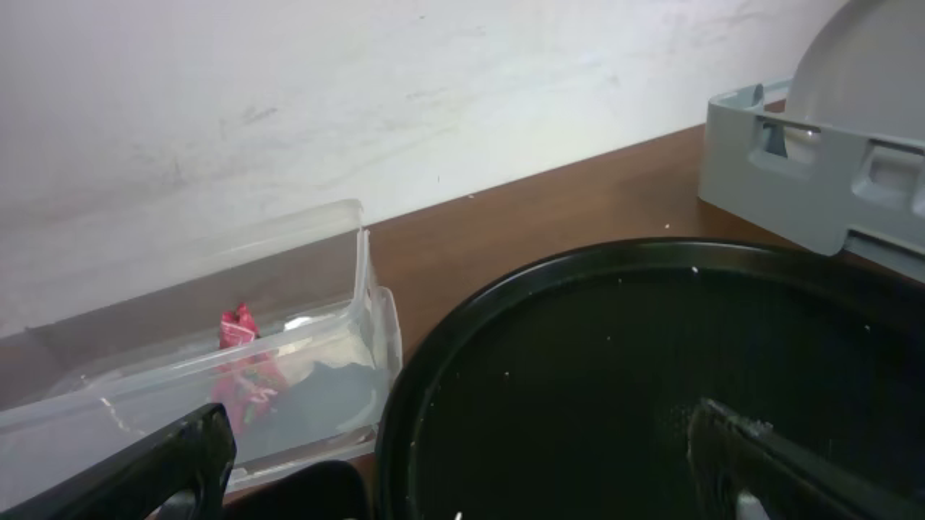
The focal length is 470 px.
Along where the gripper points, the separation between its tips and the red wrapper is 5.5 inches.
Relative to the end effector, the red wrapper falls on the left.
